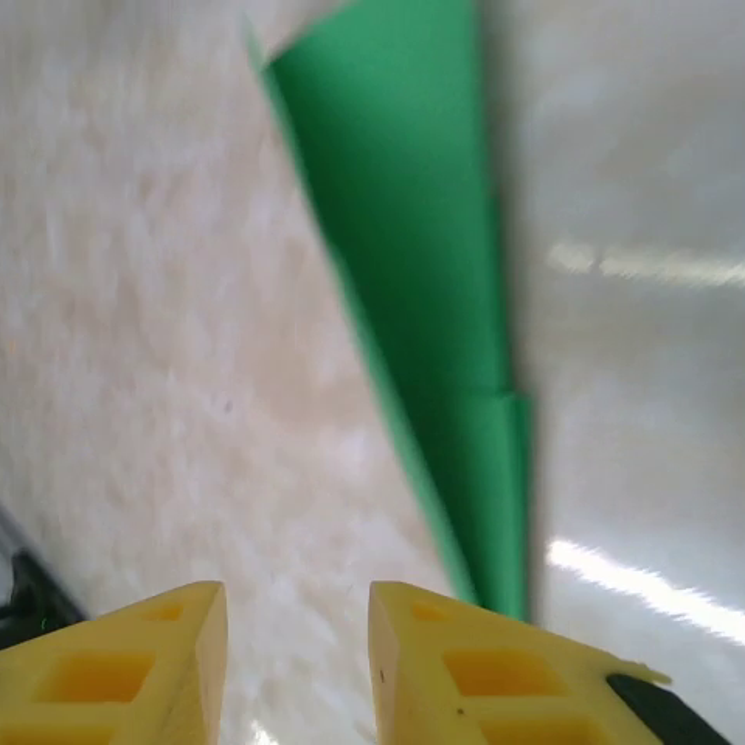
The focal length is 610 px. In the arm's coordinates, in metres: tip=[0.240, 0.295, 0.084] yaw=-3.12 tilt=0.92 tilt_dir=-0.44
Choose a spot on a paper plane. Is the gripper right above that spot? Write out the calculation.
Paper plane: at (413, 263)
Where the gripper would land: (544, 508)
Offset right in the picture ≈ -0.035 m
Offset up in the picture ≈ 0.060 m
Picture right, in the arm's axes = (cos(yaw), sin(yaw)) = (cos(-3.12), sin(-3.12)) = (-1.000, -0.022)
Picture up, in the arm's axes = (-sin(yaw), cos(yaw)) = (0.022, -1.000)
Move = offset right * picture right + offset up * picture up = -0.035 * (-1.000, -0.022) + 0.060 * (0.022, -1.000) = (0.036, -0.059) m
Goal = tip + move = (0.240, 0.295) + (0.036, -0.059) = (0.276, 0.236) m
Distance to move = sqrt(0.036^2 + (-0.059)^2) = 0.069 m
Lined up (within 0.02 m)? 0.069 >= 0.02, so no
